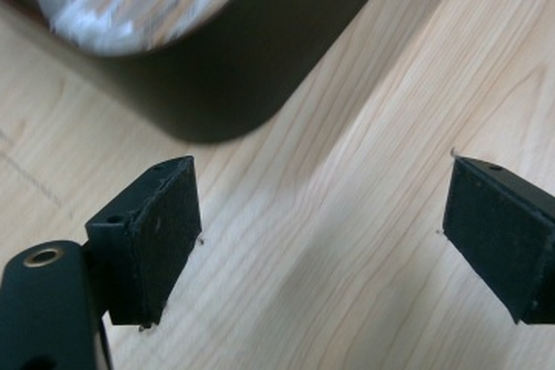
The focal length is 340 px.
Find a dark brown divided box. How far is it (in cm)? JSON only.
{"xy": [208, 85], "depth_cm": 12.4}
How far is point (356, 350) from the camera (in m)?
0.119
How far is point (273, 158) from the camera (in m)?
0.154
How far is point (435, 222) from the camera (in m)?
0.130
